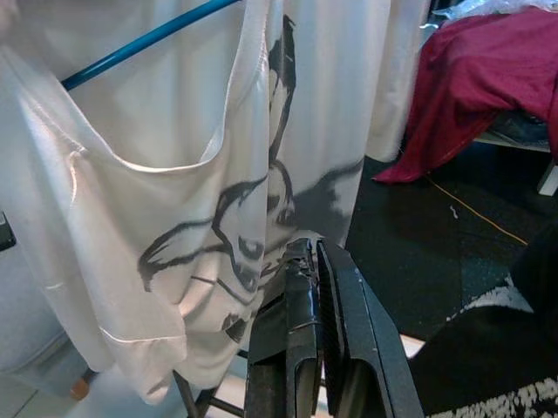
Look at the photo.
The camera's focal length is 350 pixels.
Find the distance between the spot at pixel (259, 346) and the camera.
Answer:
2.9 inches
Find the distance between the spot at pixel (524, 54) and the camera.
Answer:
39.8 inches
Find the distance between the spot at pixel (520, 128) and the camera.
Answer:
43.2 inches
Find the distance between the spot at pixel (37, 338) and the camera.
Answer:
20.1 inches
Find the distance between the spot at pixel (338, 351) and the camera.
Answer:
2.7 inches
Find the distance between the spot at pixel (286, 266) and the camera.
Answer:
3.3 inches
